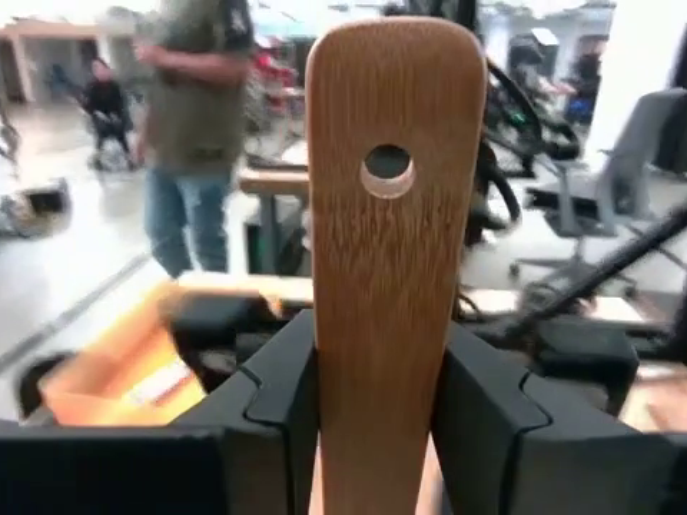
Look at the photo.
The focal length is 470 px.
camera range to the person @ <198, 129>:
169.6 cm.
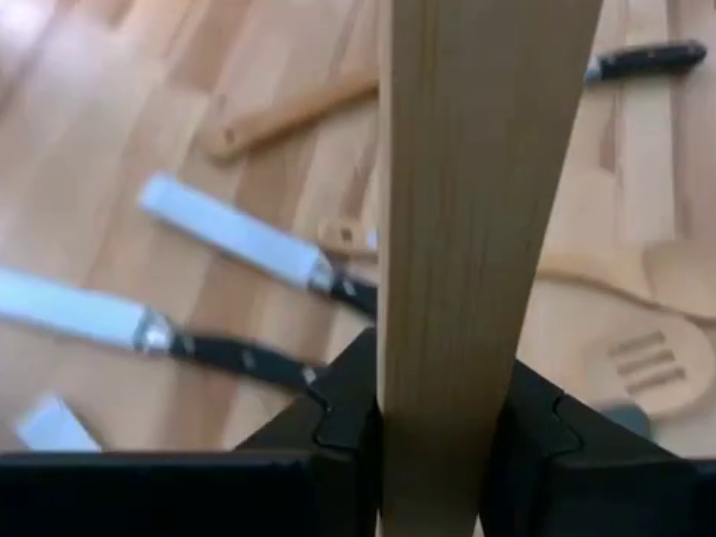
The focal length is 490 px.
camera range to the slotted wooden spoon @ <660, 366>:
30.5 cm.
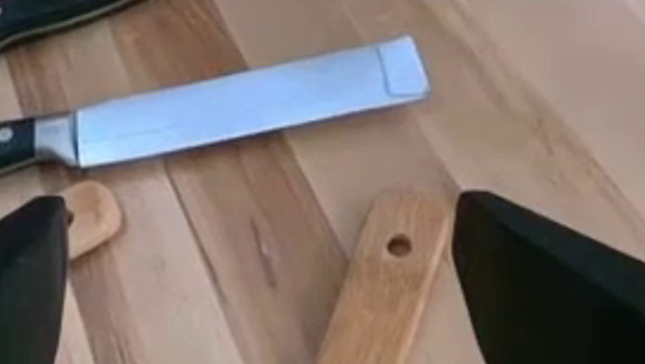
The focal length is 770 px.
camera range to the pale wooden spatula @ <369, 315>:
24.0 cm.
